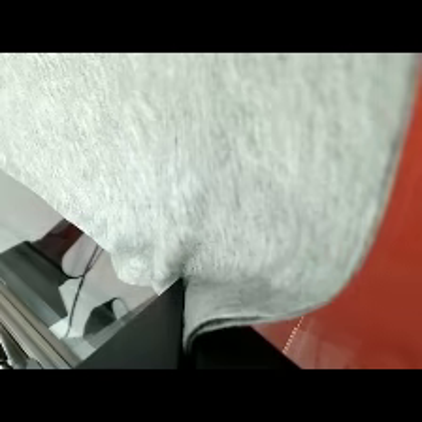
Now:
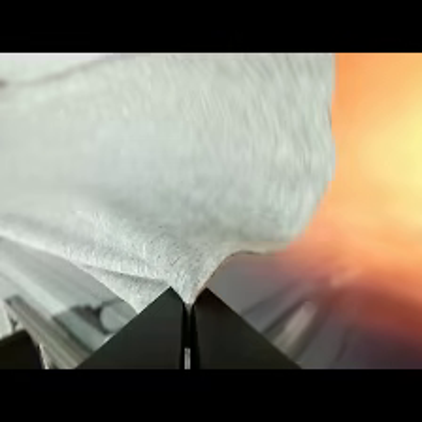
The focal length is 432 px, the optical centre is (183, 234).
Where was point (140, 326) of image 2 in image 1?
on the gripper
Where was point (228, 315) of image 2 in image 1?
on the gripper
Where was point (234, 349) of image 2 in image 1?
on the gripper
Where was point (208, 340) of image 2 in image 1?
on the gripper
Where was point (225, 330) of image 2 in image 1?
on the gripper
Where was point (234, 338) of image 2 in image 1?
on the gripper
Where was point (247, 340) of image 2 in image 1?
on the gripper
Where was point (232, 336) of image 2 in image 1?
on the gripper
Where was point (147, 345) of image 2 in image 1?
on the gripper
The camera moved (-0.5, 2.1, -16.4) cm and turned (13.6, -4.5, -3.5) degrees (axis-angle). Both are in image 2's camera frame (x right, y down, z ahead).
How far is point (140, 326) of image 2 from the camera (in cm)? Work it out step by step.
Match in image 1: it moves with the camera, so can't triangulate
Depth ≈ 12.1 cm
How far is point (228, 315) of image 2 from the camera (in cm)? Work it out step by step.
Match in image 1: it moves with the camera, so can't triangulate
Depth ≈ 13.0 cm
